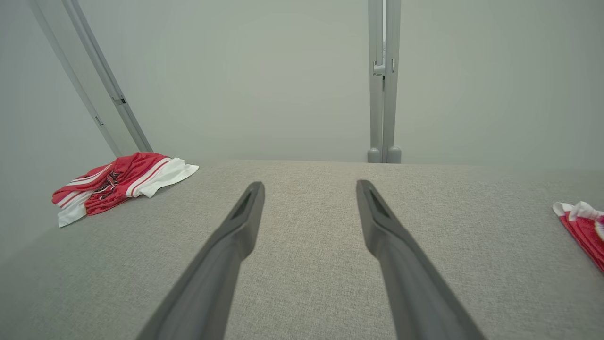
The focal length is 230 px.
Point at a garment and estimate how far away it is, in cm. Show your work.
Position in the image: (137, 174)
Edges: (116, 159), (129, 198)
Apparent size = √((129 - 116)² + (198 - 159)²) = 41 px
Physical size ≈ 7.9 cm
Distance from the camera = focal length · physical size / apparent size = 230 · 7.9 / 41 = 44.3 cm
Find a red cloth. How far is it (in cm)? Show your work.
Position in the image: (110, 178)
Edges: (104, 166), (122, 202)
Apparent size = √((122 - 104)² + (202 - 166)²) = 40 px
Physical size ≈ 8.0 cm
Distance from the camera = focal length · physical size / apparent size = 230 · 8.0 / 40 = 46.0 cm
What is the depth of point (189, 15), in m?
0.66
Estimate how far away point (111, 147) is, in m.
0.85
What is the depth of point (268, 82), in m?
0.71
